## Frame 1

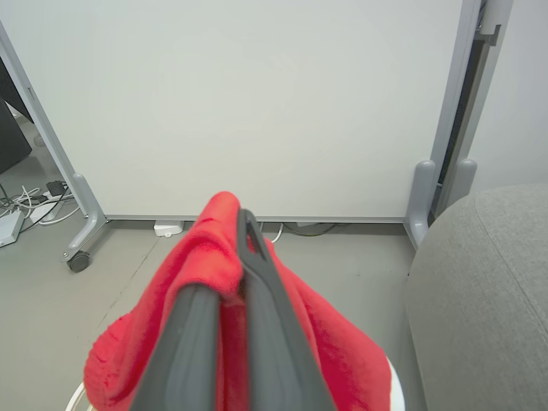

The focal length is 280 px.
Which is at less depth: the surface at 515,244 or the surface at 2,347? Between the surface at 2,347 and the surface at 515,244, the nearer to the camera turns out to be the surface at 515,244.
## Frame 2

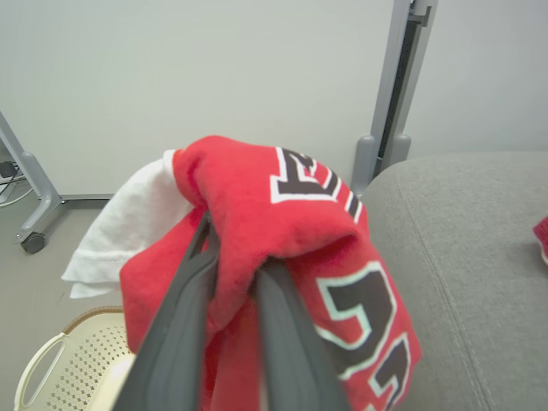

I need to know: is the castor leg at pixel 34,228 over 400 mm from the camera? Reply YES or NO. YES.
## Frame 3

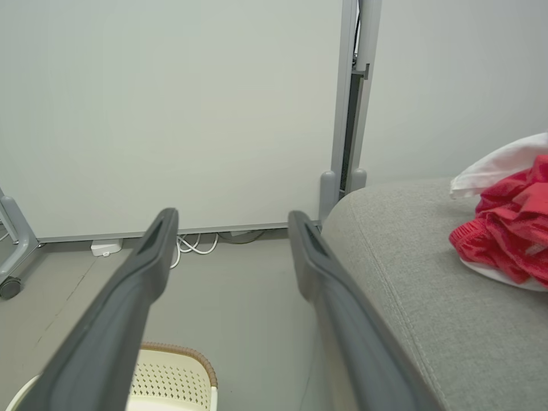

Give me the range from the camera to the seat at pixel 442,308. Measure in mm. The distance between the lens and the seat at pixel 442,308 is 277 mm.
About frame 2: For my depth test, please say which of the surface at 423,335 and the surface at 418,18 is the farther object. Of the two, the surface at 423,335 and the surface at 418,18, the farther is the surface at 418,18.
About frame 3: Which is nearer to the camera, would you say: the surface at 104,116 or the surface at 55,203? Comparing the surface at 104,116 and the surface at 55,203, the smaller distance from the camera belongs to the surface at 104,116.
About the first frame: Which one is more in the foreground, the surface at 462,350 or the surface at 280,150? Of the surface at 462,350 and the surface at 280,150, the camera is closer to the surface at 462,350.
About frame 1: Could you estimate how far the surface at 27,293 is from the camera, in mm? The distance from the camera to the surface at 27,293 is 716 mm.
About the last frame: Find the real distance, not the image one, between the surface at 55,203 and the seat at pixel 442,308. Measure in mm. The 3D distance between the surface at 55,203 and the seat at pixel 442,308 comes to 945 mm.
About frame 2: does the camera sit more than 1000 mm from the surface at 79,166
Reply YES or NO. NO.
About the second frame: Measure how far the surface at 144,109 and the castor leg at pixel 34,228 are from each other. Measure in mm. The surface at 144,109 and the castor leg at pixel 34,228 are 511 mm apart.
